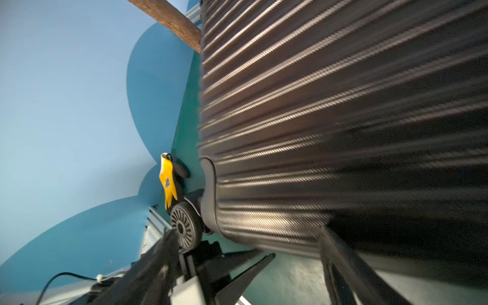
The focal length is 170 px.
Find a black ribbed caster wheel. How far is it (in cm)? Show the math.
Location: (187, 224)
Edge pixels: (178, 203), (196, 246)
Size in the image = √((196 − 178)² + (246 − 203)²) = 47 px
True size ≈ 5.4 cm
Depth = focal length × true size ÷ size in the image = 170 × 5.4 ÷ 47 = 19.5 cm
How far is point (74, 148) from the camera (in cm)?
52.4
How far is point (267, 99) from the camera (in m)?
0.136
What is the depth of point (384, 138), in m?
0.090
